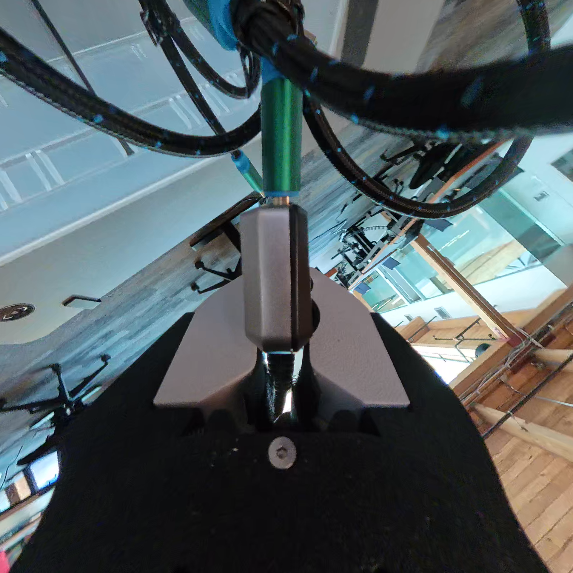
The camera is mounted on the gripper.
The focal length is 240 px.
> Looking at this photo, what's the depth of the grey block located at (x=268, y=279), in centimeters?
Looks like 6.5 cm.
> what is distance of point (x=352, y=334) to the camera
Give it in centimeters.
I'd estimate 8.5 cm.
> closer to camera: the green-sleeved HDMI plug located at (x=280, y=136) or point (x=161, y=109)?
the green-sleeved HDMI plug located at (x=280, y=136)
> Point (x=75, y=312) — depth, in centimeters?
Somewhere near 36.2 cm.
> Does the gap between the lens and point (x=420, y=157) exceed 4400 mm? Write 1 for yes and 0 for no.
0
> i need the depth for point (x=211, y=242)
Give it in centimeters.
180.5 cm from the camera.
